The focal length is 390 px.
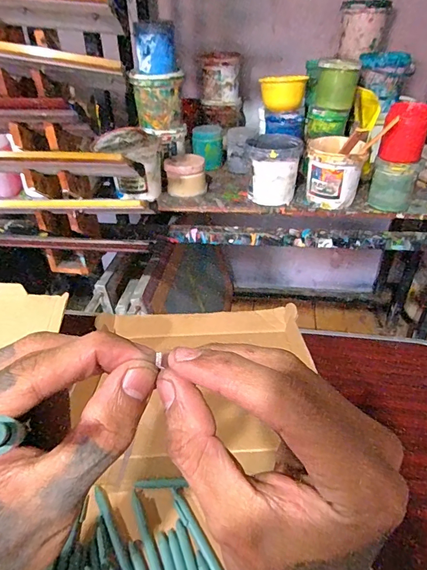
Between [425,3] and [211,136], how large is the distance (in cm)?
67.5

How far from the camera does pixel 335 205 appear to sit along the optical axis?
83.8cm

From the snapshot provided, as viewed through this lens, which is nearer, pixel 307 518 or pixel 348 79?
pixel 307 518

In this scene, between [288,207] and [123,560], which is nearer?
[123,560]

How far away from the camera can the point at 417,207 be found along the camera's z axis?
85.5cm

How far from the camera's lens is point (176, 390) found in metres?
0.156

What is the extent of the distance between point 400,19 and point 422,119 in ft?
1.837

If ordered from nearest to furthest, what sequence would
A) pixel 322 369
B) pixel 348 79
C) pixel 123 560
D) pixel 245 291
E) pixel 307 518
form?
1. pixel 307 518
2. pixel 123 560
3. pixel 322 369
4. pixel 348 79
5. pixel 245 291

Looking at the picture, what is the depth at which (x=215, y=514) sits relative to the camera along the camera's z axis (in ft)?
0.488

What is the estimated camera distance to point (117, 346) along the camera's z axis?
0.156 meters

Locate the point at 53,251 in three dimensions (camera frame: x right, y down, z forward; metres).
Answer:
(-0.318, -0.066, 0.776)

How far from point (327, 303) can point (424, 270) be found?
40.1cm

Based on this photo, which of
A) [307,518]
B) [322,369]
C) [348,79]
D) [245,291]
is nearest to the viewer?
[307,518]

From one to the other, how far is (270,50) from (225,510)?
4.140 ft

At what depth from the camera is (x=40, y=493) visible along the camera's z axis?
145mm

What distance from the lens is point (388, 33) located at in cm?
110.0

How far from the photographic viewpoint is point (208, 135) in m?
1.003

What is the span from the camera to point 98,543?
15.90 inches

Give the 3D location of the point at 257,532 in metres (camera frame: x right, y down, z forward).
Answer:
(0.017, 0.093, 0.147)

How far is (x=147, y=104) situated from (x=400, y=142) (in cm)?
54.5

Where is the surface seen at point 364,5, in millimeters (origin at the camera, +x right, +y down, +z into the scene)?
(365, -673, 941)

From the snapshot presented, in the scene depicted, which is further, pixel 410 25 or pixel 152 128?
pixel 410 25

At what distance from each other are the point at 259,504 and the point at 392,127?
0.779m
